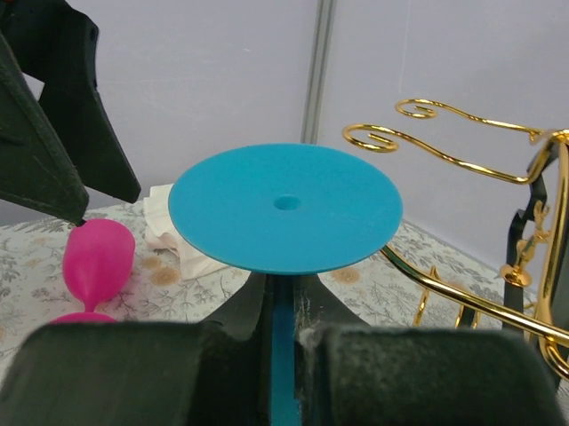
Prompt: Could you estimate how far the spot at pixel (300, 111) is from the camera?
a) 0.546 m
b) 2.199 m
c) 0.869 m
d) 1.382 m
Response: c) 0.869 m

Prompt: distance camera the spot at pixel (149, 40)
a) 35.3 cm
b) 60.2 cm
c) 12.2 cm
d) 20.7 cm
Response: b) 60.2 cm

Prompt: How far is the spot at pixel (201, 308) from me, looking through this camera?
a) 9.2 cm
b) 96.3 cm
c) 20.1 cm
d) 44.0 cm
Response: d) 44.0 cm

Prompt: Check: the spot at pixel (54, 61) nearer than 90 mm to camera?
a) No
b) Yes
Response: a) No

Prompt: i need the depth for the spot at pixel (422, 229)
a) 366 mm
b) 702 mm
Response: b) 702 mm

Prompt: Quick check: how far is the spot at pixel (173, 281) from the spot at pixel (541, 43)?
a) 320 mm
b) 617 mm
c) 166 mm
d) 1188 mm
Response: b) 617 mm

